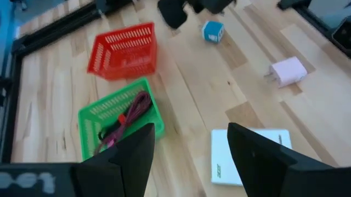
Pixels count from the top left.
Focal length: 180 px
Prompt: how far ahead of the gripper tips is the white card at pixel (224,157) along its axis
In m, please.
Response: 0.137 meters ahead.

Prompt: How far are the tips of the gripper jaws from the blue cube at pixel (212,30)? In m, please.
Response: Distance is 0.319 meters.

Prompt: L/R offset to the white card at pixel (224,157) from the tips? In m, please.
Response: Looks like 0.064 meters right.

